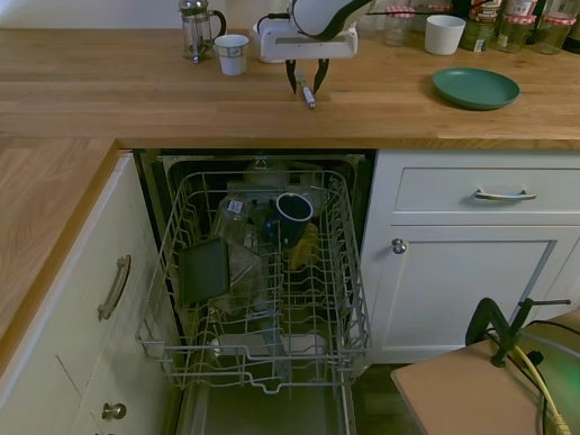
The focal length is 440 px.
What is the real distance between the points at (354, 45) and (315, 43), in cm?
8.0
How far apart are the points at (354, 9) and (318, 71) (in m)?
0.30
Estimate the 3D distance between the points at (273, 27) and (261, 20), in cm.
2.8
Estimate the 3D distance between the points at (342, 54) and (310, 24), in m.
0.23
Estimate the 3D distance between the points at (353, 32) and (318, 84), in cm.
15.1
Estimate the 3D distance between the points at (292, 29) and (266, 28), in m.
0.05
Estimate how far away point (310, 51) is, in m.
0.91
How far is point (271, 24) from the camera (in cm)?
87.5
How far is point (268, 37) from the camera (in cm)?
88.2
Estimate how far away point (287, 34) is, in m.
0.88
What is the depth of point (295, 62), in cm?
93.9
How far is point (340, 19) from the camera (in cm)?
68.4
